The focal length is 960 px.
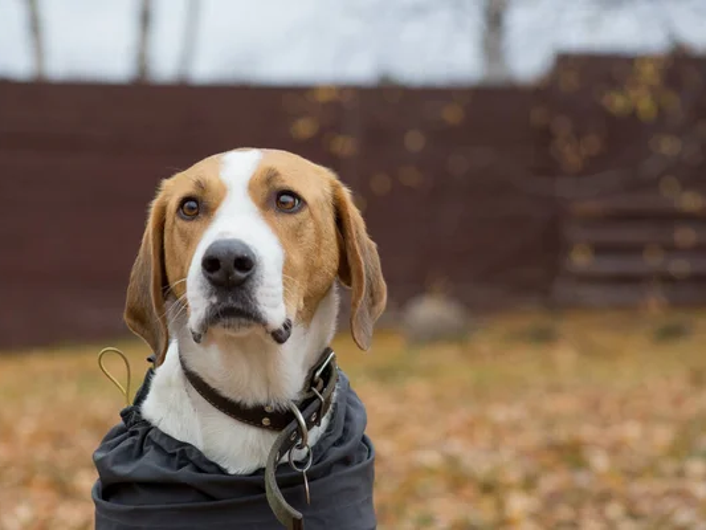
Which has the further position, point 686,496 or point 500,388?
point 500,388

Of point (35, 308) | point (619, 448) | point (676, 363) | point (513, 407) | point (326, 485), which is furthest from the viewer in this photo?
point (35, 308)

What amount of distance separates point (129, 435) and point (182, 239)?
0.58 metres

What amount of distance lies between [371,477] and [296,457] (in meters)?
0.26

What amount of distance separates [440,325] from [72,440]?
4.79 meters

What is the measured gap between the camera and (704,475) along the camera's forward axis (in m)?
5.32

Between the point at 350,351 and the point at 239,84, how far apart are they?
3.43 metres

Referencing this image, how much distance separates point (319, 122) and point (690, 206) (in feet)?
14.5

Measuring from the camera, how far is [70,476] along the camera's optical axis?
5.47 metres

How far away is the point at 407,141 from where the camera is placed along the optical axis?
11.3 metres

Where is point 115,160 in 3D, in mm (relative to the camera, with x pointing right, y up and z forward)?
(-2708, 1188, 10895)

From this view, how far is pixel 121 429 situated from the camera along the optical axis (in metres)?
2.77

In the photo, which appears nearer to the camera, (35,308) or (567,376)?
(567,376)

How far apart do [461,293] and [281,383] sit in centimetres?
871

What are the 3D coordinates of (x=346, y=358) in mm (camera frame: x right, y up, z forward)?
(-66, -930, 9531)

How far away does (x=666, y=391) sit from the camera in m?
7.53

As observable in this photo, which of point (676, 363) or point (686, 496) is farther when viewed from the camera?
point (676, 363)

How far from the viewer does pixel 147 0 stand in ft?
46.5

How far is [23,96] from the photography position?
35.5ft

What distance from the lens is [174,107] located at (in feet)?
36.0

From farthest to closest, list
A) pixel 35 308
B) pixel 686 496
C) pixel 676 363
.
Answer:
1. pixel 35 308
2. pixel 676 363
3. pixel 686 496

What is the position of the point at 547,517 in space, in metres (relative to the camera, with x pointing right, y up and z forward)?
(0.97, -1.25, 4.77)

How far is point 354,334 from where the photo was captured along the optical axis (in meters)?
2.88
